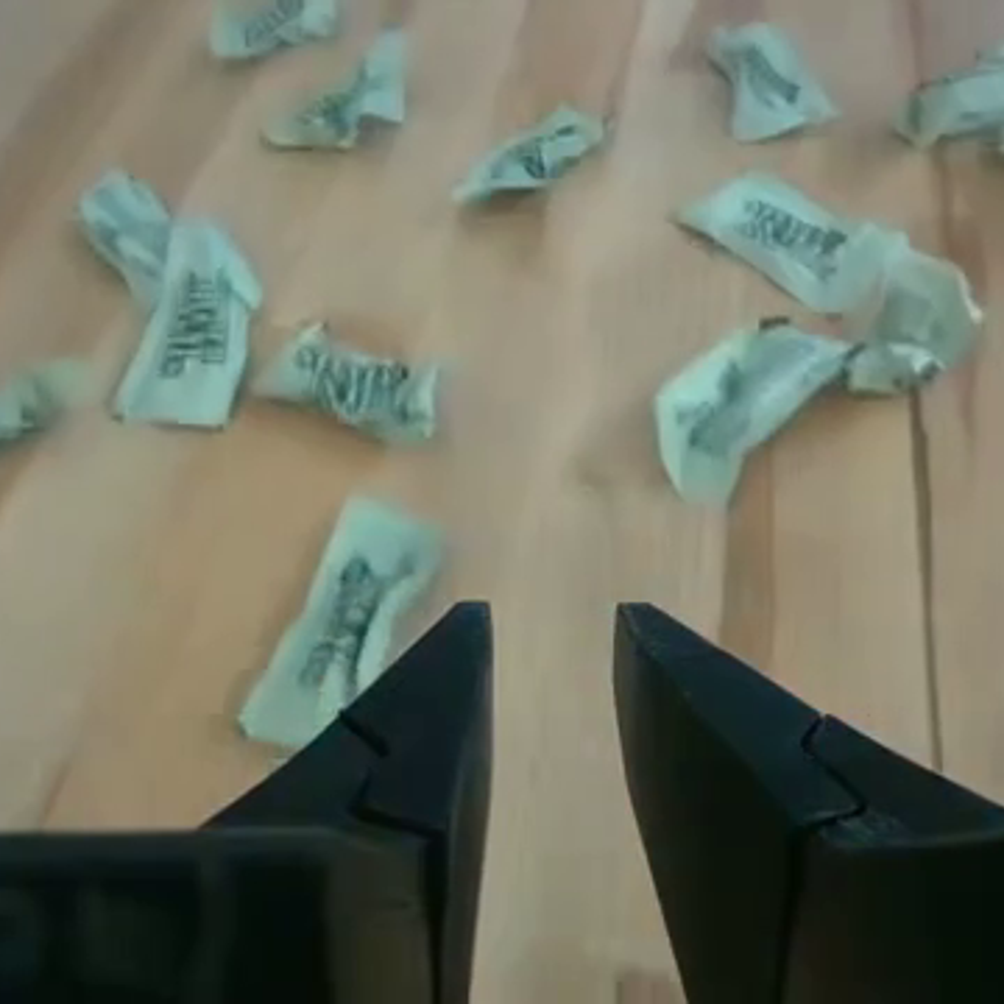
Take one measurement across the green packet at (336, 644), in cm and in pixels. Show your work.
Actual span ≈ 5.9 cm
Opposite edges: (286, 745), (403, 514)
Span in pixels = √((403 − 286)² + (745 − 514)²) = 259 px
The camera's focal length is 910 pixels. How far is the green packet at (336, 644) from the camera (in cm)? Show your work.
Depth = focal length × actual span ÷ span in pixels = 910 × 5.9 ÷ 259 = 20.7 cm
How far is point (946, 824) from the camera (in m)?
0.061
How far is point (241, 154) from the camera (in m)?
0.302
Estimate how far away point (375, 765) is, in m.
0.068
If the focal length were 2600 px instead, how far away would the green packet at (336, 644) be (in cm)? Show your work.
Depth = focal length × actual span ÷ span in pixels = 2600 × 5.9 ÷ 259 = 59.2 cm
